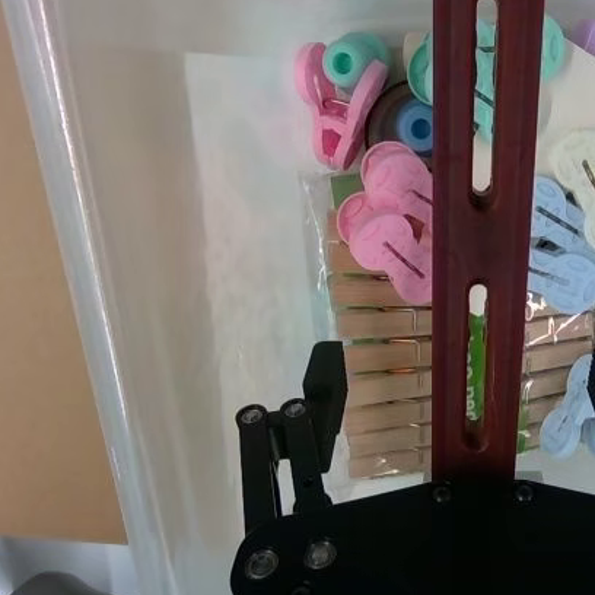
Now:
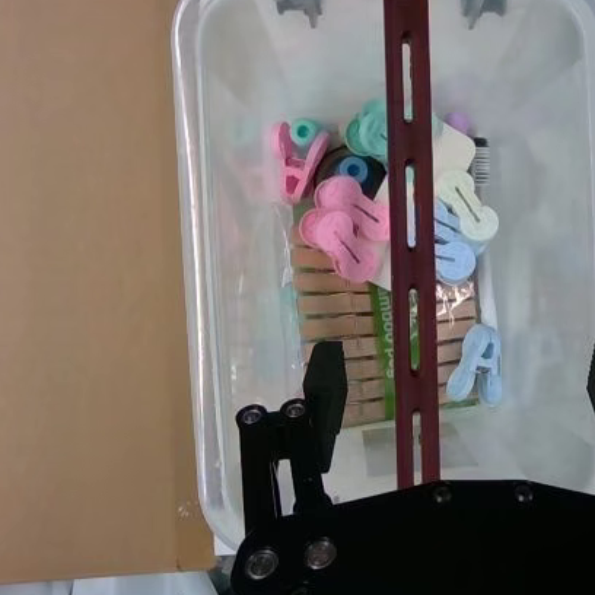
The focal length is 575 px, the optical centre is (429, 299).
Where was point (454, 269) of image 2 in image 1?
[567, 297]
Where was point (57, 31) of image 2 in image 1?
out of view
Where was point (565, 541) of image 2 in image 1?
on the gripper
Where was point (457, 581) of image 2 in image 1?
on the gripper
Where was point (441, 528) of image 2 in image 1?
on the gripper
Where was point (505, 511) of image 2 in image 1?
on the gripper
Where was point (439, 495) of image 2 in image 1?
on the gripper
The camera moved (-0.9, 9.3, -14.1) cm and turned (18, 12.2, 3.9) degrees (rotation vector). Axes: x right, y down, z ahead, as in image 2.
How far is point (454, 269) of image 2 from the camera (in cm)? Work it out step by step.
Match in image 1: (567, 297)
Lens distortion: small
Without the rotation = (567, 297) rotated by (-18, -12.2, -3.9) degrees = (450, 476)
Disparity in y = 476 - 269 = 207 px
Pixels from centre = 476 - 299 = 177 px
Depth = (focal length × move down - pixels from centre × move ahead) / disparity = (575 × 9.3 - 177 × (-14.1)) / 207 = (5347.5 - (-2495.7)) / 207 = 7843.2 / 207 = 37.9 cm
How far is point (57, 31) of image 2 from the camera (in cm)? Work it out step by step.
Match in image 1: out of view, so can't triangulate
Depth ≈ 40.7 cm
